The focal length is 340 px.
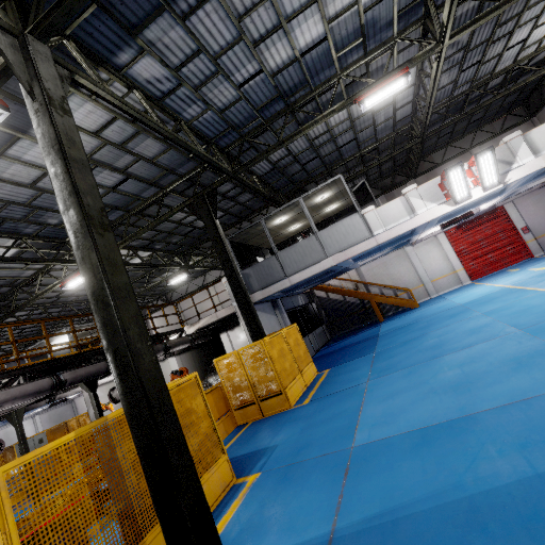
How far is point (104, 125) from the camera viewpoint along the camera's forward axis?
8880 millimetres

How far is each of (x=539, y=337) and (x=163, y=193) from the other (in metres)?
12.5

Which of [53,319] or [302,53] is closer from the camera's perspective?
[302,53]

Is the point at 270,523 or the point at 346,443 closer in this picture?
the point at 270,523

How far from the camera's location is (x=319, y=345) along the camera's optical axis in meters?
22.6

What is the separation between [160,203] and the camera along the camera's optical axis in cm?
1336

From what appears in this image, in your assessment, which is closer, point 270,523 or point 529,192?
point 270,523

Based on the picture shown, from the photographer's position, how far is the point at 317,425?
26.7 feet

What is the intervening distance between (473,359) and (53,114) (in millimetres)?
9525

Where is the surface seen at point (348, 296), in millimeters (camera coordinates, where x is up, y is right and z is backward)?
(-1602, 5131, -23536)

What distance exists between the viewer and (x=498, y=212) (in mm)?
22931

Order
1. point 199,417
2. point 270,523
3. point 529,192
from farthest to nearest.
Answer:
point 529,192 > point 199,417 > point 270,523

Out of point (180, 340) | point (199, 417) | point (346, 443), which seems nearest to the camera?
point (346, 443)

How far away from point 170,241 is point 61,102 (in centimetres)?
1450

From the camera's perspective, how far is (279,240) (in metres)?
20.9

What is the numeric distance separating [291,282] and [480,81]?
43.6 feet

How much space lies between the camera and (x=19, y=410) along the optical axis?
12172 millimetres

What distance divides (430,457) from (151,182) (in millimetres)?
11703

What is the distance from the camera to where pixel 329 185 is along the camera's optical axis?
15067 mm

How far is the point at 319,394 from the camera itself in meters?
10.9

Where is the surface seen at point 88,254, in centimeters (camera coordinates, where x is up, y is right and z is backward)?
(24, -245, -441)

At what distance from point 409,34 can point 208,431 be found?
12.8m

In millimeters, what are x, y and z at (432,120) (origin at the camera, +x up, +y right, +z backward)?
(8273, 8679, -18695)
